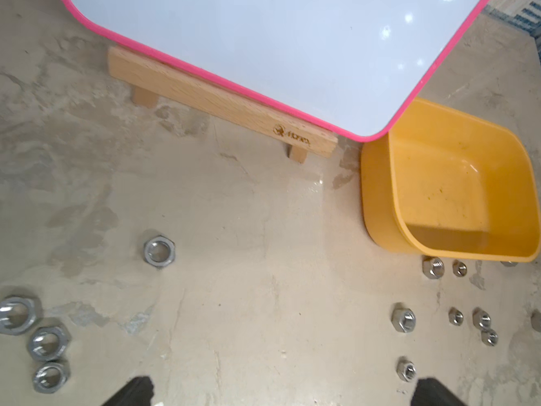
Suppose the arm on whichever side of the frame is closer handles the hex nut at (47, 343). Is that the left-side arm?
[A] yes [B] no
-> [A] yes
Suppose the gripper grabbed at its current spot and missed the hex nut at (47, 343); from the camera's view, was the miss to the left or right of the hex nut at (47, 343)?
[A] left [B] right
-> [B] right
